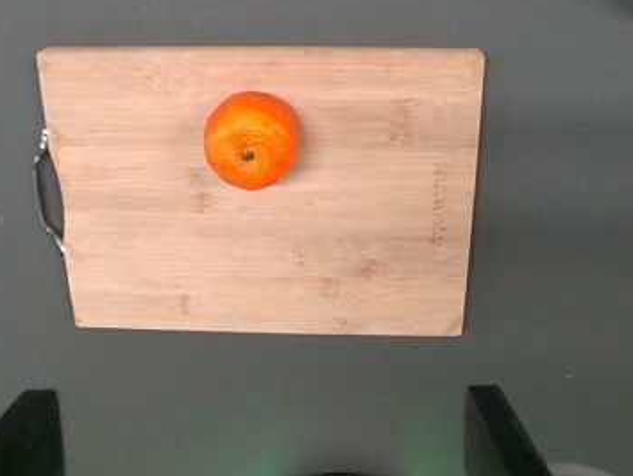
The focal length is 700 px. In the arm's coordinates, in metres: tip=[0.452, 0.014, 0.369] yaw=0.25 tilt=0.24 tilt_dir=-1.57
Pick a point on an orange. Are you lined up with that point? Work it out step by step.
Orange: pixel (254, 127)
Where the gripper would land: (325, 95)
Error right in the image ≈ -0.046 m
Error up in the image ≈ -0.010 m
Image right, in the arm's axes = (cos(yaw), sin(yaw)) = (cos(0.25), sin(0.25)) = (0.969, 0.247)
Image up, in the arm's axes = (-sin(yaw), cos(yaw)) = (-0.247, 0.969)
Move = error right * image right + error up * image up = -0.046 * (0.969, 0.247) + (-0.010) * (-0.247, 0.969) = (-0.042, -0.021) m
Target = tip + move = (0.452, 0.014) + (-0.042, -0.021) = (0.410, -0.007) m
Length of the move = sqrt((-0.042)^2 + (-0.021)^2) = 0.047 m
Lined up (within 0.02 m)? 0.047 >= 0.02, so no
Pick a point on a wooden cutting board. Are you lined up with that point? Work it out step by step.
Wooden cutting board: pixel (353, 244)
Where the gripper would land: (325, 95)
Error right in the image ≈ 0.020 m
Error up in the image ≈ -0.122 m
Image right, in the arm's axes = (cos(yaw), sin(yaw)) = (cos(0.25), sin(0.25)) = (0.969, 0.247)
Image up, in the arm's axes = (-sin(yaw), cos(yaw)) = (-0.247, 0.969)
Move = error right * image right + error up * image up = 0.020 * (0.969, 0.247) + (-0.122) * (-0.247, 0.969) = (0.050, -0.113) m
Target = tip + move = (0.452, 0.014) + (0.050, -0.113) = (0.502, -0.099) m
Length of the move = sqrt(0.050^2 + (-0.113)^2) = 0.124 m
Lined up (within 0.02 m)? 0.124 >= 0.02, so no
